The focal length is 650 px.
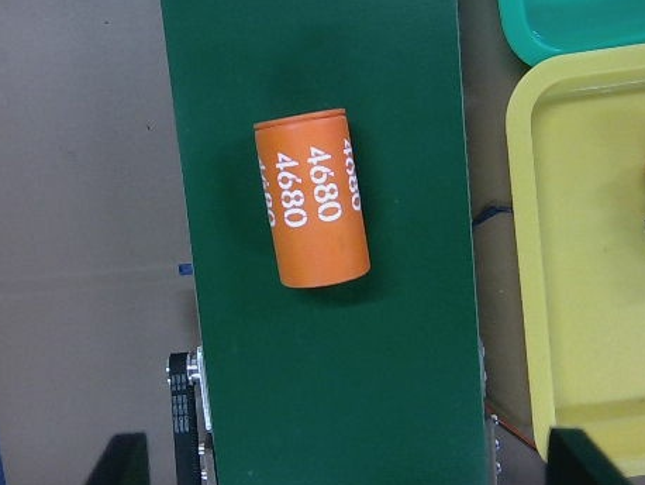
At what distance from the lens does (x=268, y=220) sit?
0.339m

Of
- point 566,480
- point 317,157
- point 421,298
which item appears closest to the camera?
point 566,480

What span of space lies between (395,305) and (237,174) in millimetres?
108

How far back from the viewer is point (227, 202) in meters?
0.336

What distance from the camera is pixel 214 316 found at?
1.137 ft

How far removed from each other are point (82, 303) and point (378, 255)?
200 millimetres

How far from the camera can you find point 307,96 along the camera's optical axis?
1.078ft

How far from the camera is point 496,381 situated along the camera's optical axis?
43.8 centimetres

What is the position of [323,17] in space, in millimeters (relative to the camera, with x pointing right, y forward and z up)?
(0, 322, 113)

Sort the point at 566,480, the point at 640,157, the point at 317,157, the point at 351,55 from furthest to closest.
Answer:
the point at 640,157 → the point at 351,55 → the point at 317,157 → the point at 566,480

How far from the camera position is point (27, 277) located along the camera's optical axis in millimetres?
413

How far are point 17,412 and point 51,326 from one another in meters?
0.064

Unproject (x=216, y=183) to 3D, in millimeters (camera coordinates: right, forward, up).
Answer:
(-55, 334, 30)

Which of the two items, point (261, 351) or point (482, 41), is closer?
point (261, 351)

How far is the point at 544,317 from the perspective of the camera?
400mm

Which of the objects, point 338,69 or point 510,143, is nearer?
point 338,69

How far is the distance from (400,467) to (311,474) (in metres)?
0.049

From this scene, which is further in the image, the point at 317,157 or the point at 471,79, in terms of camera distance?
the point at 471,79

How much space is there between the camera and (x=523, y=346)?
43.3cm

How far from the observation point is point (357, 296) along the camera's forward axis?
1.144 ft

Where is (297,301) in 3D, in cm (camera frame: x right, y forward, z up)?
(-1.3, 34.7, -3.1)

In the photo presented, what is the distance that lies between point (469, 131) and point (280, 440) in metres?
0.216

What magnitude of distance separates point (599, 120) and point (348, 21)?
0.595 feet
